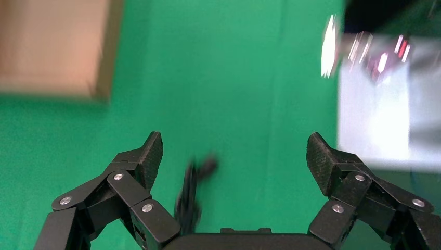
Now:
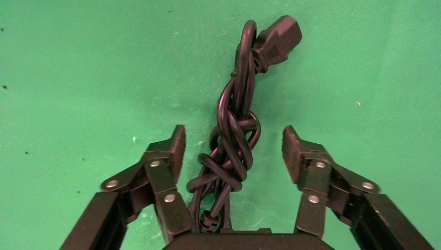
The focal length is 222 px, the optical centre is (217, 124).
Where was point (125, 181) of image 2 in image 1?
on the gripper
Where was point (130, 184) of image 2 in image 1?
on the gripper
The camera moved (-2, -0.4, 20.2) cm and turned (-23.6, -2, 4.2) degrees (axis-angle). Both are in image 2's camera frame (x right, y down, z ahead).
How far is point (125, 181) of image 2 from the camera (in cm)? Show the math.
Same point in image 1: it moves with the camera, so can't triangulate
Depth ≈ 10.3 cm
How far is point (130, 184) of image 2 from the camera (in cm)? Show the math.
Same point in image 1: it moves with the camera, so can't triangulate
Depth ≈ 10.3 cm
